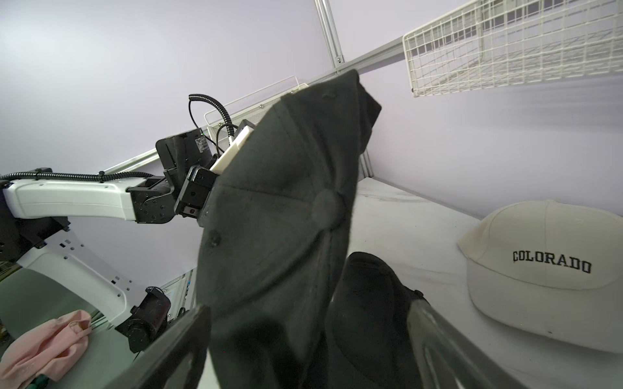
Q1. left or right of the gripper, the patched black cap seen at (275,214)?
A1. left

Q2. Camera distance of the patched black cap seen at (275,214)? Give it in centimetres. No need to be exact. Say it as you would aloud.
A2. twelve centimetres

